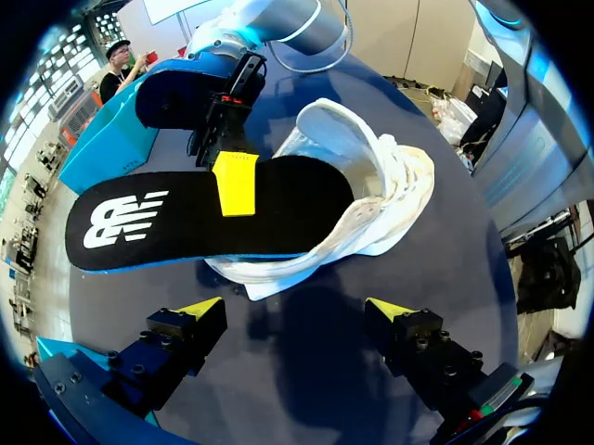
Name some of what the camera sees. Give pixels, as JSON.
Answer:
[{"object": "shoe", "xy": [371, 185]}]

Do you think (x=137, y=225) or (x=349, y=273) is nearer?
(x=137, y=225)

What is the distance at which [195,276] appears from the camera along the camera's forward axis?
0.224 meters

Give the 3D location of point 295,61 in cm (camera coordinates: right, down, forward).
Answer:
(0.0, -53.8, 47.1)

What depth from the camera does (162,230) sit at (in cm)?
8.6

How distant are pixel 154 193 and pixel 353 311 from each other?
210mm

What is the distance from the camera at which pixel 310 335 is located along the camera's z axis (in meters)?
0.189

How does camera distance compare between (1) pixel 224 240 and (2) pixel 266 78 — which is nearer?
(1) pixel 224 240

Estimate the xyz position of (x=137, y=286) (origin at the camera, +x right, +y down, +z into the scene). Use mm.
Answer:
(-244, 93, 221)

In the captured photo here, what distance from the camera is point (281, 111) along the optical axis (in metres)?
0.343

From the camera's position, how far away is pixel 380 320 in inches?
3.28

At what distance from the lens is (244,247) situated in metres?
0.111

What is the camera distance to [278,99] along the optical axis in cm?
36.4

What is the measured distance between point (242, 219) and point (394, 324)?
3.95 inches

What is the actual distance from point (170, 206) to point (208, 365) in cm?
20.2

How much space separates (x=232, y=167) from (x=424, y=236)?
0.242 m

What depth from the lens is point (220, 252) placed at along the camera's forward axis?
0.103 m

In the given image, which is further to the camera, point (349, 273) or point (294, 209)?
point (349, 273)
